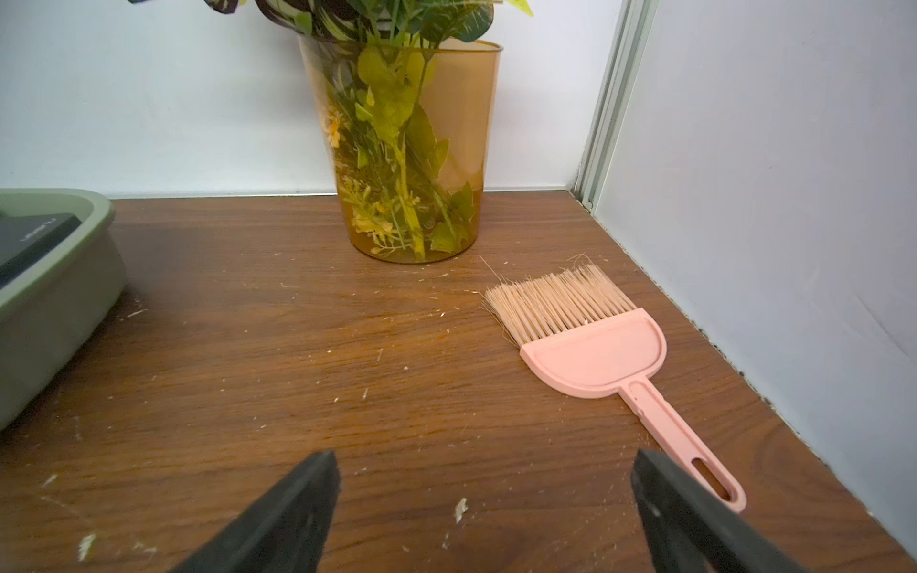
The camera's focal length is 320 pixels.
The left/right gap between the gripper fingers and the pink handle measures 0.12 metres to the right.
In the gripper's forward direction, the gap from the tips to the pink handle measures 0.09 metres.
